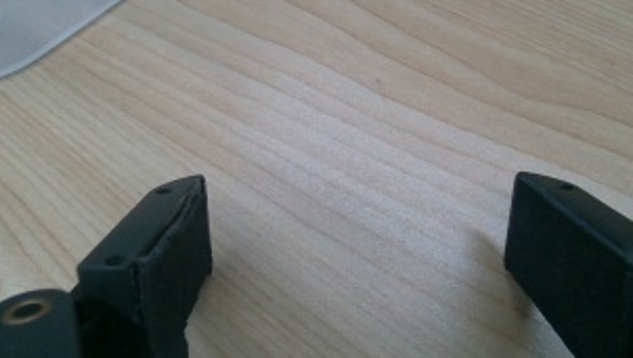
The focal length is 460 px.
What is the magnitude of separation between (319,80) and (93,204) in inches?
2.72

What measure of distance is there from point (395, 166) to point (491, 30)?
0.198ft

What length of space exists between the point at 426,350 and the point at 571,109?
8.0cm

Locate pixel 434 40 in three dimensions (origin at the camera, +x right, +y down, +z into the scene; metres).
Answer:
(0.037, -0.043, 0.140)

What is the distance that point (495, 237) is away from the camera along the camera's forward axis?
10.9 cm

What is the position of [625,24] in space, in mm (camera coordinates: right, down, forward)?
(99, -50, 143)

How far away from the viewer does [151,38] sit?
0.463 ft

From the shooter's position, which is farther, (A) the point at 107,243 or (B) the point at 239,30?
(B) the point at 239,30

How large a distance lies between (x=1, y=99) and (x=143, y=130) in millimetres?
45

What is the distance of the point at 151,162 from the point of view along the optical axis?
0.120 metres

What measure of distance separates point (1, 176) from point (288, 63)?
0.271ft

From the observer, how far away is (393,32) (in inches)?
5.58

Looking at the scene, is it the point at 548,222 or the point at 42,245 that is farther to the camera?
the point at 42,245

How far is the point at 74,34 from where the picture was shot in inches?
5.60

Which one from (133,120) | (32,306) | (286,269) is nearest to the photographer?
(32,306)

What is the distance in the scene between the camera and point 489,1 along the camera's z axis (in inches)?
5.84

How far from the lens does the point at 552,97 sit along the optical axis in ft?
0.423

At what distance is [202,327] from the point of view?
0.100 meters

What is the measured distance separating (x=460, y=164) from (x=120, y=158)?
0.089 meters

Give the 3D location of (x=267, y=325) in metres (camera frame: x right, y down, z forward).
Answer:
(-0.011, 0.032, 0.100)

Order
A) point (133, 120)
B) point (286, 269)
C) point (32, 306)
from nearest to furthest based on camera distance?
point (32, 306) → point (286, 269) → point (133, 120)

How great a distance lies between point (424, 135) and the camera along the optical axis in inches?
4.85
